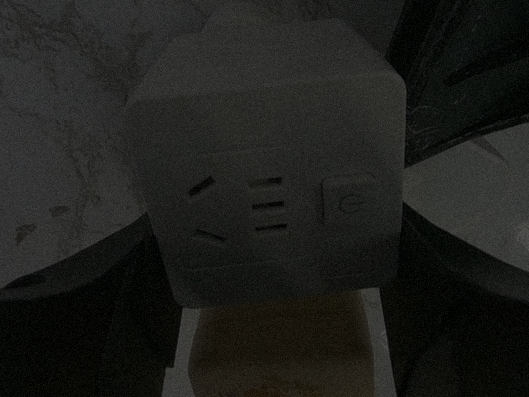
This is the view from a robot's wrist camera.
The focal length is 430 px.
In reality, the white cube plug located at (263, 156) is six centimetres wide.
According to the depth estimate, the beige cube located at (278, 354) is thirteen centimetres from the camera.
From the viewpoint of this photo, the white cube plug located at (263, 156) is nine centimetres away.
